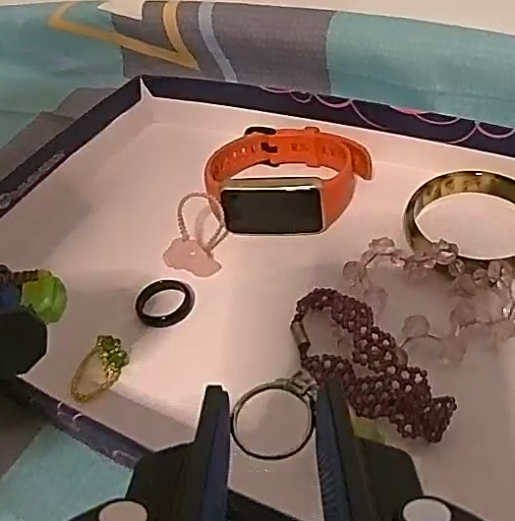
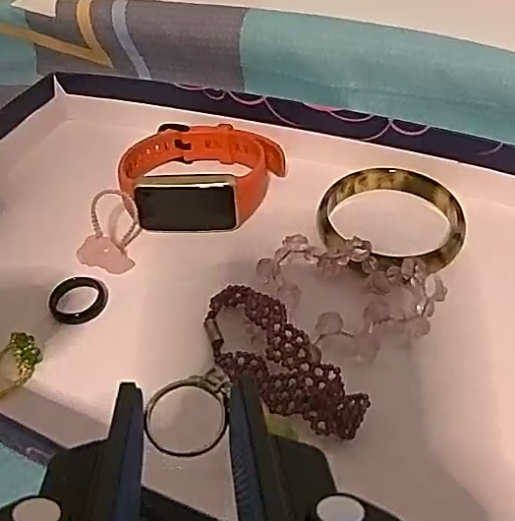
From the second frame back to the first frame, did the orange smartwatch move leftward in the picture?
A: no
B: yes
A
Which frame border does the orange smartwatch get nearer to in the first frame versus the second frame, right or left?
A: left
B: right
B
